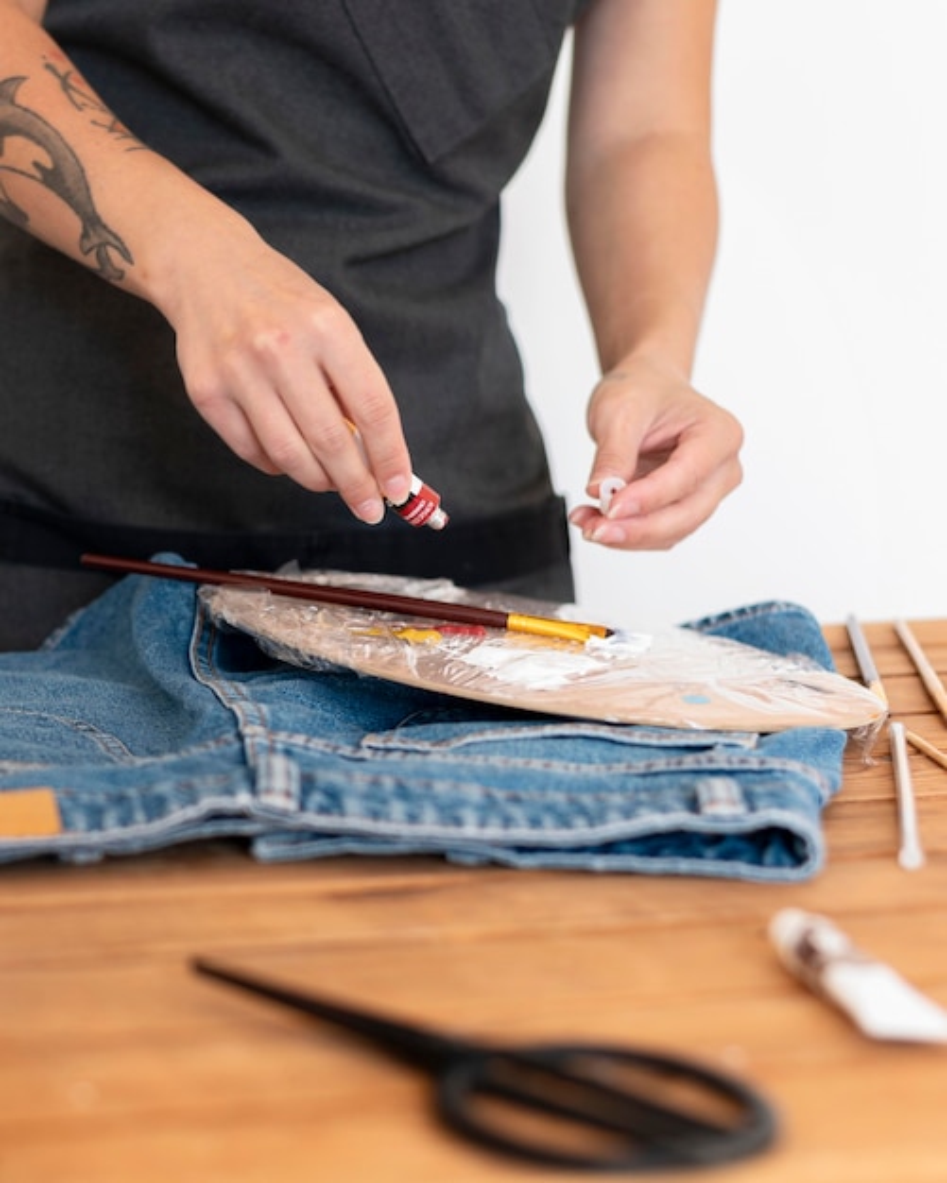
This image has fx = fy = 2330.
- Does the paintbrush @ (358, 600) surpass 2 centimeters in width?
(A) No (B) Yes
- A
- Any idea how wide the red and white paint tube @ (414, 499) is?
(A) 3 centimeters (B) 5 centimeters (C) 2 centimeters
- C
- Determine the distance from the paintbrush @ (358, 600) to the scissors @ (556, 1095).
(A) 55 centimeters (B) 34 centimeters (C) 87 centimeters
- B
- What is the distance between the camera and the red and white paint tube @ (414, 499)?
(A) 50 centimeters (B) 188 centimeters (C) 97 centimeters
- C
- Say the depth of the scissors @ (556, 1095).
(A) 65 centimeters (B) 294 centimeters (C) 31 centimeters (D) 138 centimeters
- A
